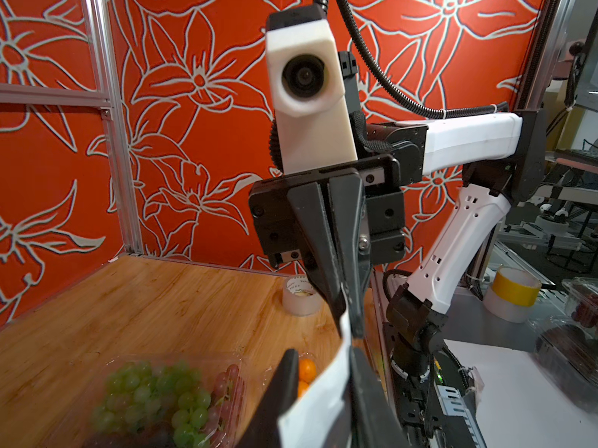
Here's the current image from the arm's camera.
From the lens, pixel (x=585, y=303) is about 17.0 in away.
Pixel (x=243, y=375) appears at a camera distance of 15.2 in.
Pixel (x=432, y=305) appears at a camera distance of 15.3 in.
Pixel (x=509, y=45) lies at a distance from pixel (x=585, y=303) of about 20.8 in.
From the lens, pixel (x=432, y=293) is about 15.3 in away.
